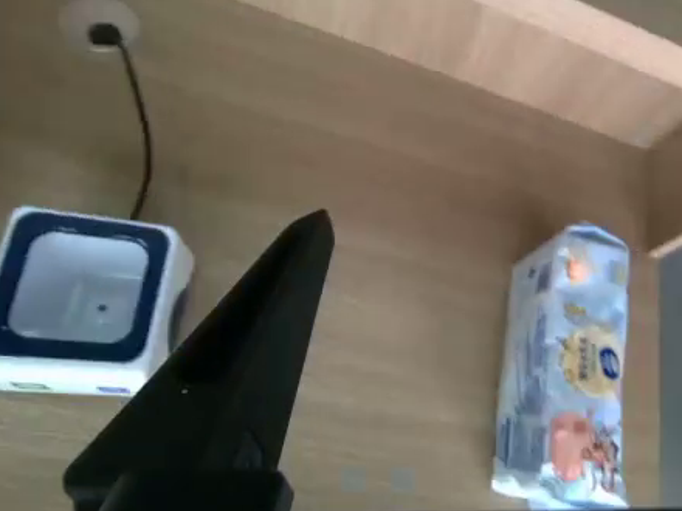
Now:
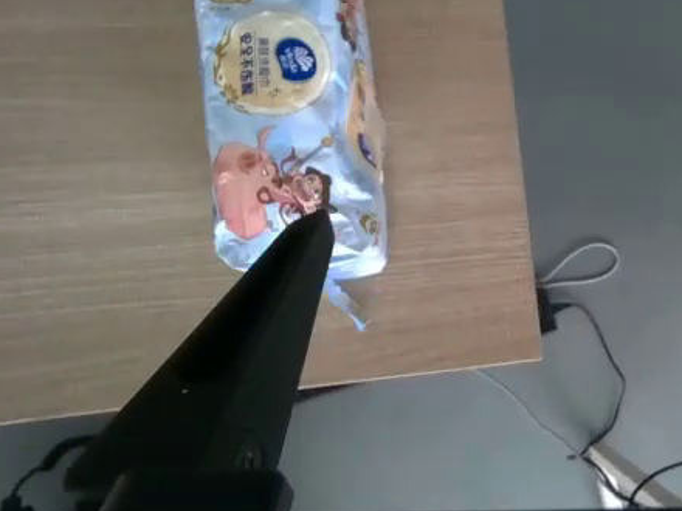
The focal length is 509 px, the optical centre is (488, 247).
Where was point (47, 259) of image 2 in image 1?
[330, 431]
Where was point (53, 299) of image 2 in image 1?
[326, 467]
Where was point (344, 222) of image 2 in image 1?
[621, 480]
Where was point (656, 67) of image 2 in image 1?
hidden
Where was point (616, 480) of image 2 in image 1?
out of view
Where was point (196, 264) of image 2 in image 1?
[436, 460]
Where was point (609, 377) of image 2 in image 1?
out of view
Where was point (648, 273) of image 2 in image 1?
hidden
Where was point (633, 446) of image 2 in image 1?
out of view
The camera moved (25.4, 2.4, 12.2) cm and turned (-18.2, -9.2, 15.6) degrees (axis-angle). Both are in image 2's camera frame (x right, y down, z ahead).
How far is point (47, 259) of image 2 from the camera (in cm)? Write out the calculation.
In image 1: (330, 431)
Lens distortion: small
With the camera's turn undone = (330, 431) rotated by (18.2, 9.2, -15.6) degrees = (452, 282)
Shift in x = 452 - 47 = 405 px
Pixels from centre = 452 - 488 = -36 px
Depth = (focal length * move right - pixels from centre * move ahead) / shift = (509 * 25.4 - (-36) * 12.2) / 405 = (12928.6 - (-439.2)) / 405 = 13367.8 / 405 = 33.0 cm
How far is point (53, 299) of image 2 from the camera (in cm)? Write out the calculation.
In image 1: (326, 467)
Lens distortion: small
With the camera's turn undone = (326, 467) rotated by (18.2, 9.2, -15.6) degrees = (458, 311)
Shift in x = 458 - 53 = 405 px
Pixels from centre = 458 - 488 = -30 px
Depth = (focal length * move right - pixels from centre * move ahead) / shift = (509 * 25.4 - (-30) * 12.2) / 405 = (12928.6 - (-366)) / 405 = 13294.6 / 405 = 32.8 cm
